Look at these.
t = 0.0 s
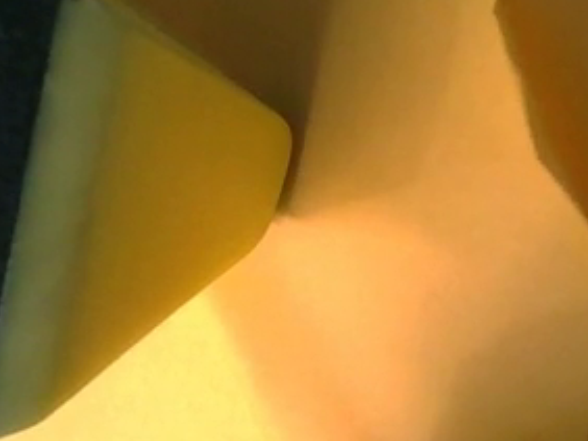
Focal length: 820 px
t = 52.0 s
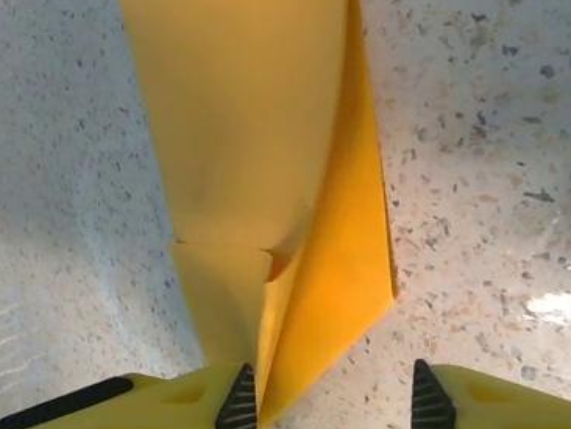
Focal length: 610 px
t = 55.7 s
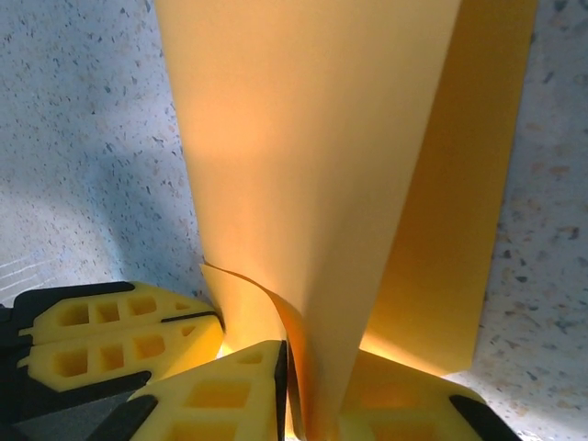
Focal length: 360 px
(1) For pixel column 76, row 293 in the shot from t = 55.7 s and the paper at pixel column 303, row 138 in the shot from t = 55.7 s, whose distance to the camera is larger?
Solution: pixel column 76, row 293 in the shot from t = 55.7 s
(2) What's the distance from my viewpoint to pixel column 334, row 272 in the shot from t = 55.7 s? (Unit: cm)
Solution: 9.7
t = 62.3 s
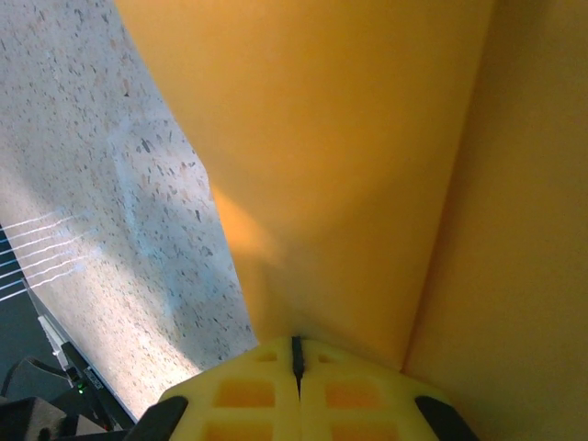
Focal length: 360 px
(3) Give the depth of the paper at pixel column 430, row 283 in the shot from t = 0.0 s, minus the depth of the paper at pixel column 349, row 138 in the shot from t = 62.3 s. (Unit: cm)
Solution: 2.5
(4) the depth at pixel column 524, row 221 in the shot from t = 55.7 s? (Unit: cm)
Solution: 6.8
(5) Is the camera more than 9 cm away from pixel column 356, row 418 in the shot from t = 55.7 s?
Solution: no
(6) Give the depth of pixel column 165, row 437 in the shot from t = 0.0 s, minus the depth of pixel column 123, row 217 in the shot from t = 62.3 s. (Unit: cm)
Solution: -3.7
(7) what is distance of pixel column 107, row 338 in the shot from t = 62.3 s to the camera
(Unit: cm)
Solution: 27.6
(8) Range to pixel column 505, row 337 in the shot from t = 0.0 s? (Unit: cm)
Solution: 7.8
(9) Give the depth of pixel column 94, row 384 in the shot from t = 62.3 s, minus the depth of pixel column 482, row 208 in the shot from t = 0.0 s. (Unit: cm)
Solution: 31.1
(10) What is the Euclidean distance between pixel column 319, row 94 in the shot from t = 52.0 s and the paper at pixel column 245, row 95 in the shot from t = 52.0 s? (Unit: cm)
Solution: 2.8
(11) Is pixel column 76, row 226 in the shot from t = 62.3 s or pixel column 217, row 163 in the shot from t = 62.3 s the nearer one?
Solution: pixel column 217, row 163 in the shot from t = 62.3 s
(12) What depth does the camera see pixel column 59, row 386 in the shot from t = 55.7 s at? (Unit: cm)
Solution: 10.6
